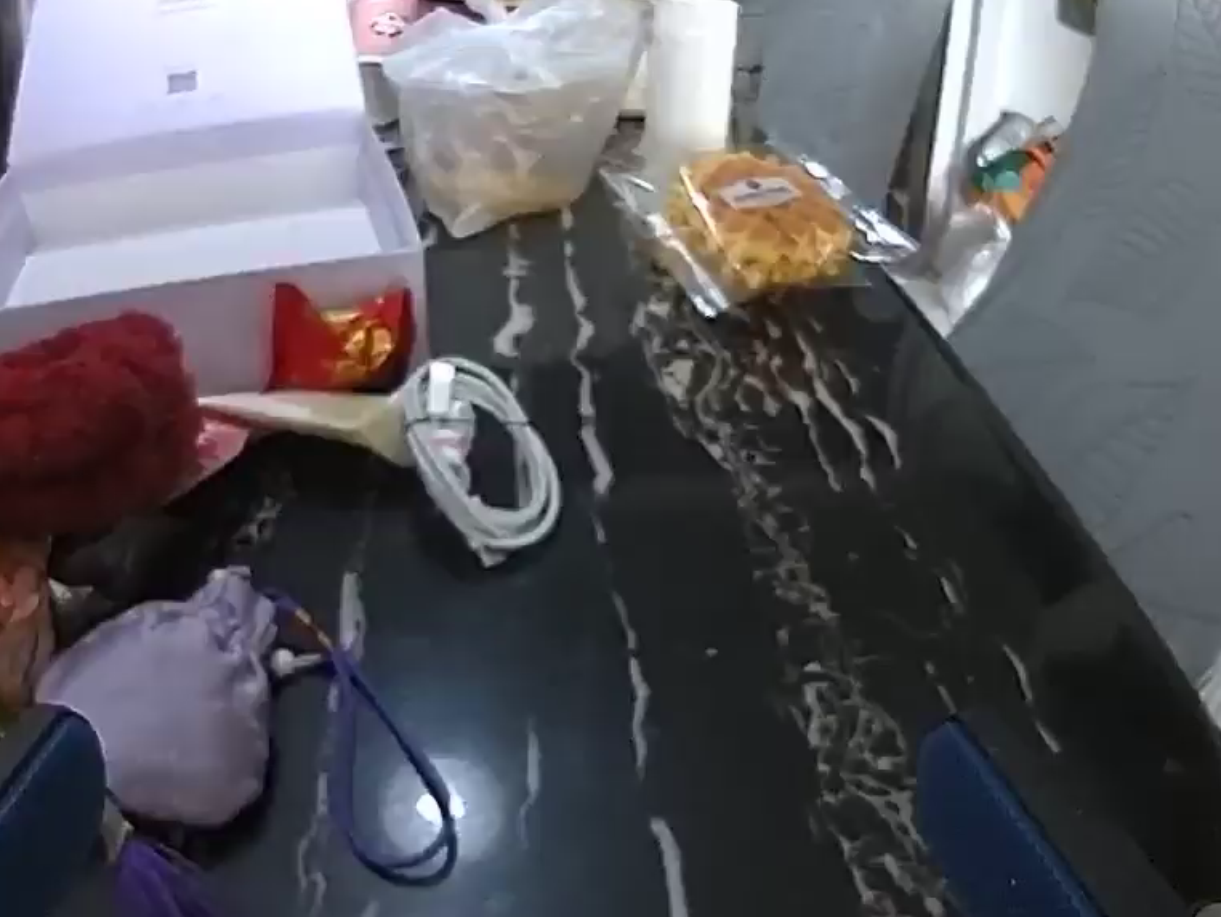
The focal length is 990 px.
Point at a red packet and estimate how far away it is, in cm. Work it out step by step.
Pixel: (340, 335)
Edge pixels: (273, 337), (412, 341)
Size in pixels = √((412 − 273)² + (341 − 337)²) = 139 px
True size ≈ 5.5 cm
Depth = focal length × true size / size in pixels = 990 × 5.5 / 139 = 39.2 cm
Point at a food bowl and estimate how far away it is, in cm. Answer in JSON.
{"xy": [510, 127], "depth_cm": 52.3}
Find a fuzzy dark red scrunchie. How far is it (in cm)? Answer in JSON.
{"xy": [76, 419], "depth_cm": 23.8}
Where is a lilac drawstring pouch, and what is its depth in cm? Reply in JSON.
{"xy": [180, 704], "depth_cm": 23.1}
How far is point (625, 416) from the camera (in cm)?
39.7
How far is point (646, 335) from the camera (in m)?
0.453
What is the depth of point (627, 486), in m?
0.357
